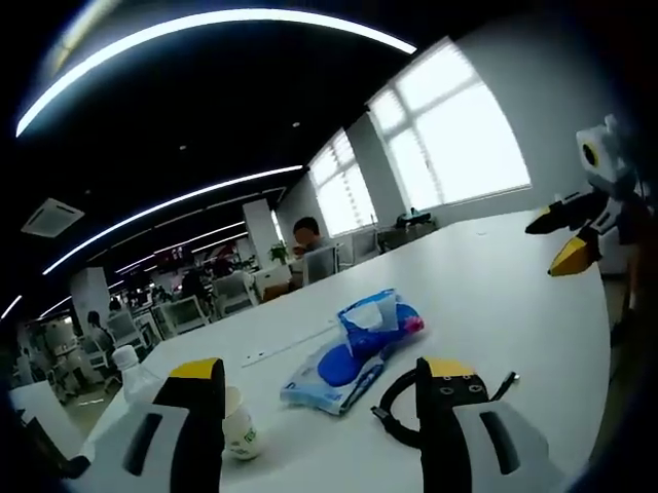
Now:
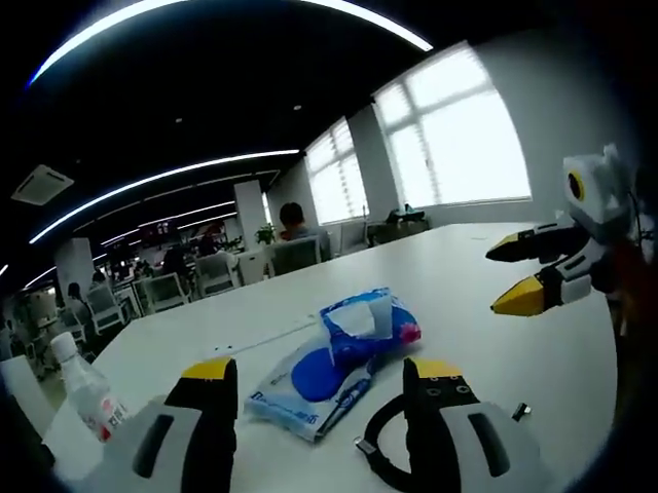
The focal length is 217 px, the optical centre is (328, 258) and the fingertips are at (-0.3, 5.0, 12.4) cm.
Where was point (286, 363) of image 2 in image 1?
[312, 358]
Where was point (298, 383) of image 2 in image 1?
[324, 373]
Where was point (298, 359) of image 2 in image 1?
[322, 355]
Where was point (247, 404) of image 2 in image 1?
[283, 393]
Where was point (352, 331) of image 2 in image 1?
[364, 325]
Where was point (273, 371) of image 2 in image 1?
[302, 365]
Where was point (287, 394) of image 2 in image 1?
[315, 383]
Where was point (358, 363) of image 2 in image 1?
[372, 352]
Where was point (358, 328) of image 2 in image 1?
[369, 322]
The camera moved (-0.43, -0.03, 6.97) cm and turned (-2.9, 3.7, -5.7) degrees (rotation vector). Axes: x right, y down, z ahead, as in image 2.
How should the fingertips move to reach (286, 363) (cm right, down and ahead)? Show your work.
Same point in image 1: (312, 358)
Lens distortion: small
Without the rotation = (312, 358) rotated by (2.9, -3.7, 5.7) degrees = (289, 343)
Disparity in y = 343 − 363 = -20 px
Pixels from centre = 343 − 258 = 85 px
Depth = (focal length × move down − pixels from centre × move ahead) ÷ disparity = (217 × (-0.03) − 85 × 6.97) ÷ (-20) = (-6.51 − 592.45) ÷ (-20) = -598.96 ÷ (-20) = 29.9 cm
Right of the camera ≈ -6.3 cm
Down from the camera ≈ 16.0 cm
From the fingertips = (right, down, depth) − fingertips = (-6.3, 16.0, 29.9) − (-0.3, 5.0, 12.4) = (-6.0, 11.0, 17.5) cm
If I closed now, would that point be between the fingertips? no
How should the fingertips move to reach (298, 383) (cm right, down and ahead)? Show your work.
Same point in image 1: (324, 373)
Lens distortion: too large to triangulate
Depth ≈ 25.2 cm
Right of the camera ≈ -3.9 cm
Down from the camera ≈ 16.7 cm
From the fingertips = (right, down, depth) − fingertips = (-3.9, 16.7, 25.2) − (-0.3, 5.0, 12.4) = (-3.6, 11.7, 12.8) cm
If I closed now, would that point be between the fingertips? no
